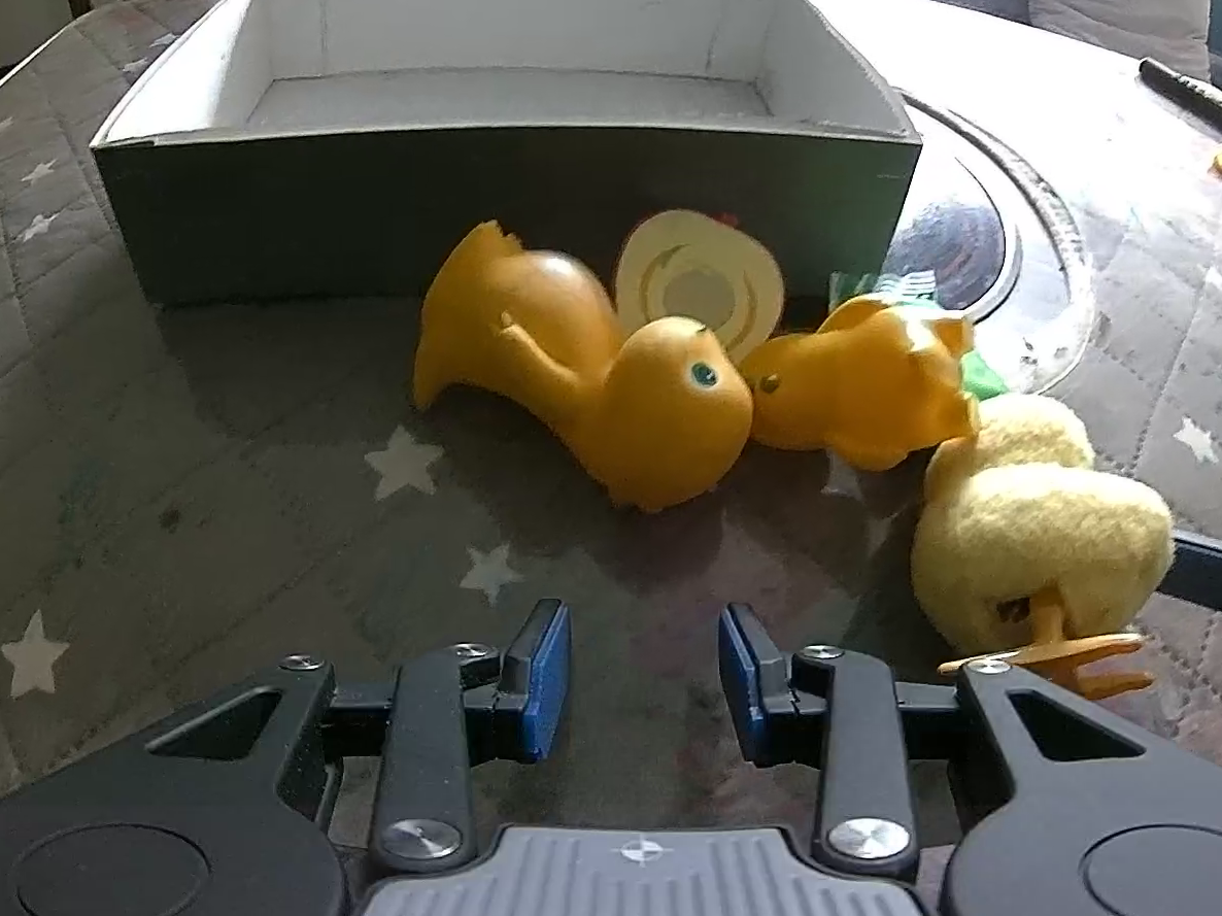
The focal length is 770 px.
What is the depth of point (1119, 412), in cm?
24.9
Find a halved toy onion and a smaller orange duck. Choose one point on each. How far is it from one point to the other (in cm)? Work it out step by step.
Halved toy onion: pixel (701, 285), depth ≈ 21.5 cm
Smaller orange duck: pixel (857, 380), depth ≈ 17.7 cm
Difference in the image plane ≈ 4.5 cm
Depth difference = 21.5 - 17.7 = 3.8 cm
Total distance = √(difference in the image plane² + depth difference²) = √(4.5² + 3.8²) = 5.9 cm
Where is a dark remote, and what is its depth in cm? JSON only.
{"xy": [1200, 101], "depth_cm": 53.2}
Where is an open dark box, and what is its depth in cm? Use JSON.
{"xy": [506, 193], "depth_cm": 22.2}
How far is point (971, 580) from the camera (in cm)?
15.0
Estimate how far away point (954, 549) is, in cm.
15.5
